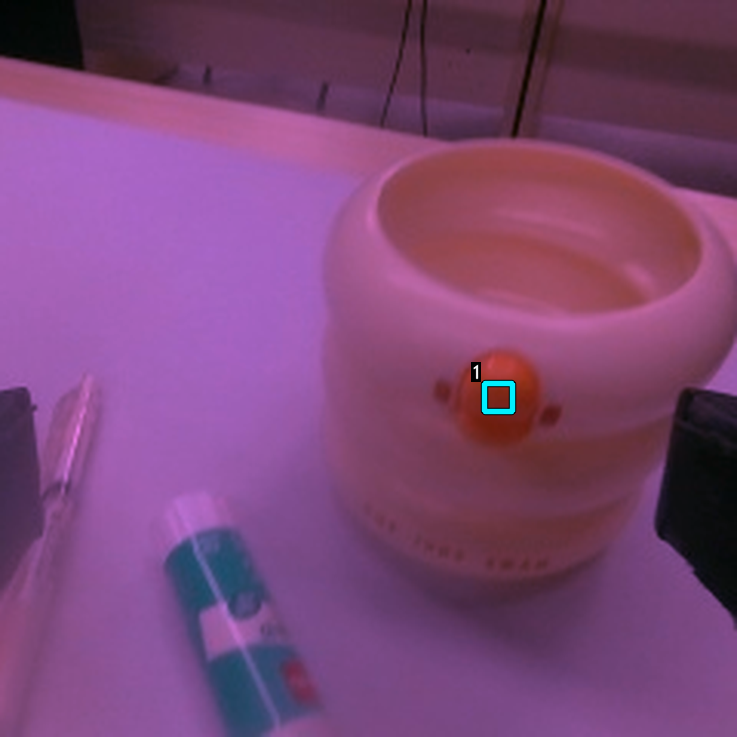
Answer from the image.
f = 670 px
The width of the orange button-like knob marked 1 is 0.017 meters.
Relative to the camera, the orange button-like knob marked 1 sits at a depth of 0.139 meters.
